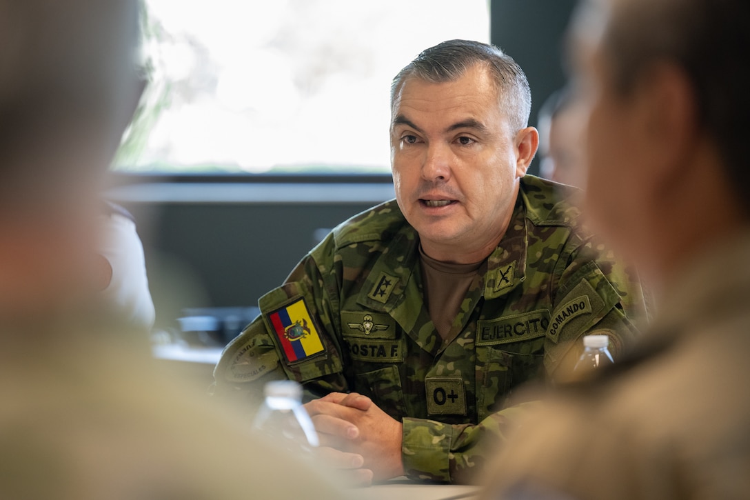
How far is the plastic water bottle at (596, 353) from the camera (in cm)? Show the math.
Endpoints: (577, 362), (613, 362)
Physical size: about 4.0 cm
Size in pixels = 613 - 577 = 36 px
Focal length: about 2540 px
Depth = focal length * physical size / size in pixels = 2540 * 4.0 / 36 = 282.2 cm
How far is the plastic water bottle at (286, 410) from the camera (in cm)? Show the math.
Endpoints: (288, 380), (288, 440)
Physical size: about 6.7 cm
Size in pixels = 440 - 380 = 60 px
Depth = focal length * physical size / size in pixels = 2540 * 6.7 / 60 = 283.6 cm
